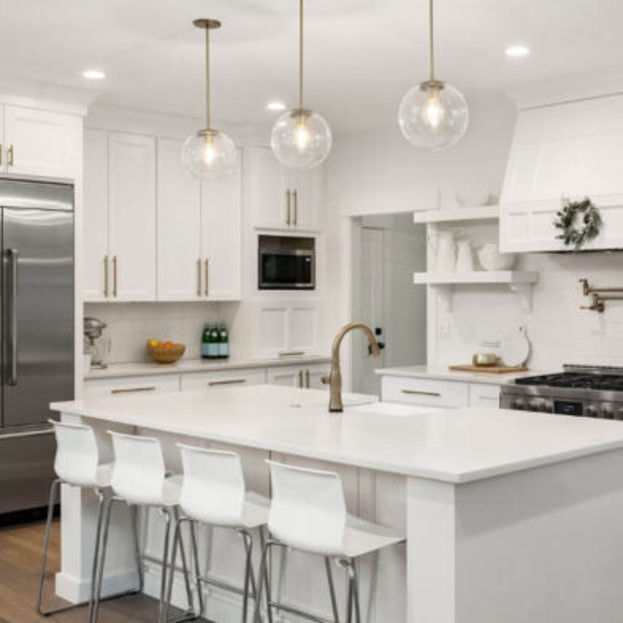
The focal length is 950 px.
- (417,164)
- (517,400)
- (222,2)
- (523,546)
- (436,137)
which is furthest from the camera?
(417,164)

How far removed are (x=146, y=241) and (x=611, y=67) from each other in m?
3.21

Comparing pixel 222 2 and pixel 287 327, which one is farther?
pixel 287 327

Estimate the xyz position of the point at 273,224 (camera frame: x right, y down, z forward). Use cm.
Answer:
(-28, -64, 714)

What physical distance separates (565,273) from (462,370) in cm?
88

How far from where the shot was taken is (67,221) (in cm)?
588

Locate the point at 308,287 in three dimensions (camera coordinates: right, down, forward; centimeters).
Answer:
(-2, -18, 738)

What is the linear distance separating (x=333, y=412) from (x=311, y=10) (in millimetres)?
1772

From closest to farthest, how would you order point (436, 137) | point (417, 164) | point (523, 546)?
point (523, 546) < point (436, 137) < point (417, 164)

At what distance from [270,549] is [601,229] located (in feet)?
8.65

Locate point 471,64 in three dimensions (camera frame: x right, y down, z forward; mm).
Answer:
(861, -1325, 5137)

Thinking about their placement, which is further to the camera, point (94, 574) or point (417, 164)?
point (417, 164)

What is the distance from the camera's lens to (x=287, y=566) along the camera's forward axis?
363 cm

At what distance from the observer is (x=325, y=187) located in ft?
24.5

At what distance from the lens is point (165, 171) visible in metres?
6.68

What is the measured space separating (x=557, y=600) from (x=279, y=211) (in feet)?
15.3

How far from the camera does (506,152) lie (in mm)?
6148

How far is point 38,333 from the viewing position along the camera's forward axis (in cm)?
575

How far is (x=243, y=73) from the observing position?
5457 mm

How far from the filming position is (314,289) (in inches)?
292

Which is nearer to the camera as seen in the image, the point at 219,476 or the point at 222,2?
the point at 219,476

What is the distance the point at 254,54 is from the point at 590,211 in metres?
1.98

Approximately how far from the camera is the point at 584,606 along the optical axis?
308 centimetres
